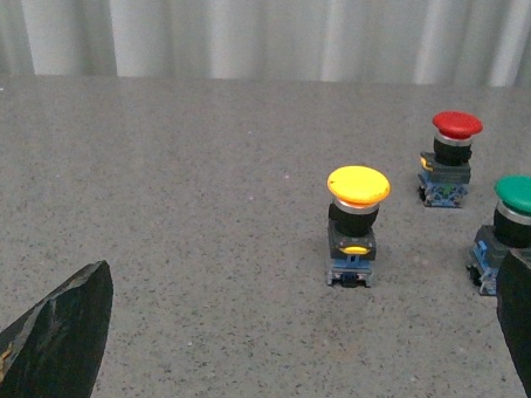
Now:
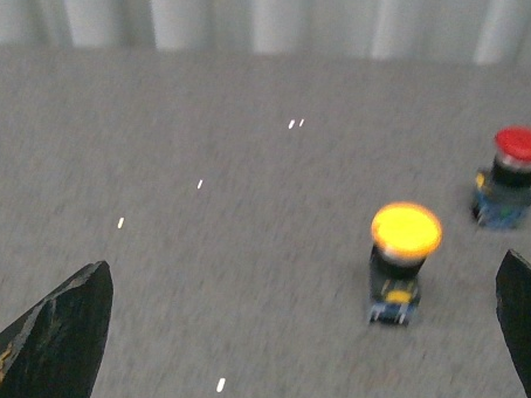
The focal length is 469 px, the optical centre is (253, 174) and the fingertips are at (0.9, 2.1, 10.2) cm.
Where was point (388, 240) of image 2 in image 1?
[342, 194]
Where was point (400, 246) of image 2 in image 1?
[354, 197]
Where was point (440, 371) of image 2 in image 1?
[398, 321]
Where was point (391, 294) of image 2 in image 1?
[348, 248]
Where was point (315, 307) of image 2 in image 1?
[279, 274]
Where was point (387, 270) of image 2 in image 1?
[344, 230]
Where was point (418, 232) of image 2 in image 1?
[369, 184]
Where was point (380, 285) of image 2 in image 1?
[338, 240]
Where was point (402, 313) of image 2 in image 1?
[361, 272]
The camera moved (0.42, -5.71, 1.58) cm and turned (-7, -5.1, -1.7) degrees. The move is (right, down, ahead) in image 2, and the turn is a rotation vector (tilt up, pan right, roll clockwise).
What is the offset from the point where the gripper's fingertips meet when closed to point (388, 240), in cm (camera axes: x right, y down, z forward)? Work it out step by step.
In image 1: (342, 194)
Lens distortion: small
Without the rotation = (342, 194) rotated by (7, 5.1, 1.7) degrees = (387, 140)
Shift in y = 140 - 240 = -100 px
Pixels from centre = 140 - 174 = -34 px
Depth = (focal length · move down - pixels from centre · move ahead) / shift = (469 · (-5.71) - (-34) · 1.58) / (-100) = (-2677.99 - (-53.72)) / (-100) = -2624.27 / (-100) = 26.2 cm
Right of the camera = (x - centre x) · depth / focal length = (388 - 253) · 26.2 / 469 = 7.5 cm
Down from the camera = (y - centre y) · depth / focal length = (240 - 174) · 26.2 / 469 = 3.7 cm
From the fingertips = (right, down, depth) - fingertips = (7.5, 3.7, 26.2) - (0.9, 2.1, 10.2) = (6.6, 1.6, 16.0) cm
Between the fingers? no
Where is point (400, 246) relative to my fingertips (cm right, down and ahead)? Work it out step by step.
In image 1: (354, 197)
Lens distortion: small
Without the rotation = (354, 197) rotated by (7, 5.1, 1.7) degrees = (399, 143)
Shift in y = 143 - 246 = -103 px
Pixels from centre = 143 - 174 = -31 px
Depth = (focal length · move down - pixels from centre · move ahead) / shift = (469 · (-5.71) - (-31) · 1.58) / (-103) = (-2677.99 - (-48.98)) / (-103) = -2629.01 / (-103) = 25.5 cm
Right of the camera = (x - centre x) · depth / focal length = (400 - 253) · 25.5 / 469 = 8.0 cm
Down from the camera = (y - centre y) · depth / focal length = (246 - 174) · 25.5 / 469 = 3.9 cm
From the fingertips = (right, down, depth) - fingertips = (8.0, 3.9, 25.5) - (0.9, 2.1, 10.2) = (7.1, 1.8, 15.3) cm
Between the fingers? no
